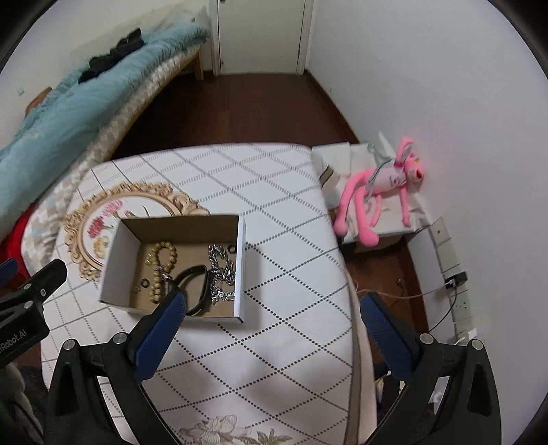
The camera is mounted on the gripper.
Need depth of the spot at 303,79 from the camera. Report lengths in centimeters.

170.0 cm.

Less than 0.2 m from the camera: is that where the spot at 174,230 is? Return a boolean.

False

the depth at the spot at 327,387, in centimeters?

21.1 cm.

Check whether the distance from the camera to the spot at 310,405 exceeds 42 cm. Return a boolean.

False

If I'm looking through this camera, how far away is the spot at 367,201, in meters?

0.678 m.

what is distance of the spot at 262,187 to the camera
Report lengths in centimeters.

36.2 cm.

